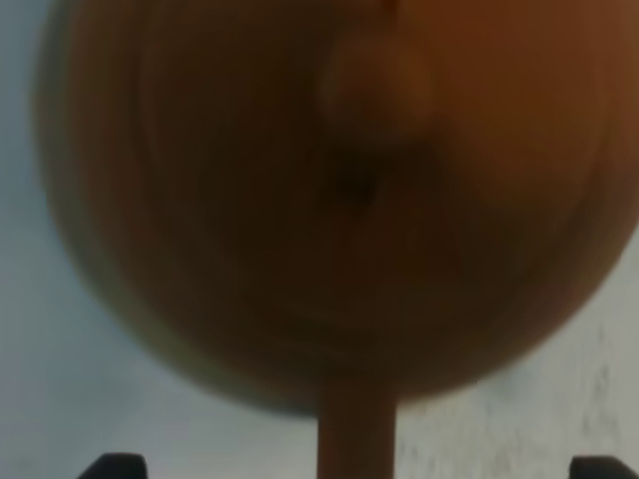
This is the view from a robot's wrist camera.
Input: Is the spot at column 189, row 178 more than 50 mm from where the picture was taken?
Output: Yes
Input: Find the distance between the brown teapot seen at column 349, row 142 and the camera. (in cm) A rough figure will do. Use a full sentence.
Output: The depth of the brown teapot seen at column 349, row 142 is 11 cm.
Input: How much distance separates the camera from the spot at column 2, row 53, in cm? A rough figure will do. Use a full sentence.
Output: Seen from the camera, the spot at column 2, row 53 lies at a depth of 18 cm.
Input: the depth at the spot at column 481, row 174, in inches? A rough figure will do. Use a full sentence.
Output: The range from the camera to the spot at column 481, row 174 is 4 in.
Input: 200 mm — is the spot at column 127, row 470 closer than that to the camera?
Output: Yes
